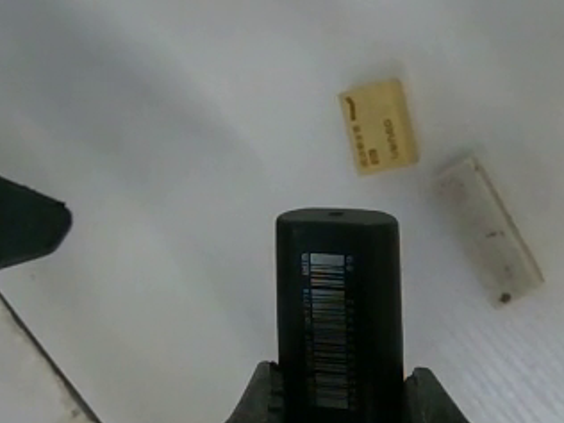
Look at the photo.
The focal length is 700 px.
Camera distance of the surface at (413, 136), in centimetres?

Roughly 26.7cm

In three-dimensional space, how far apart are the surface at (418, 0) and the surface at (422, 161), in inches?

Roughly 2.3in

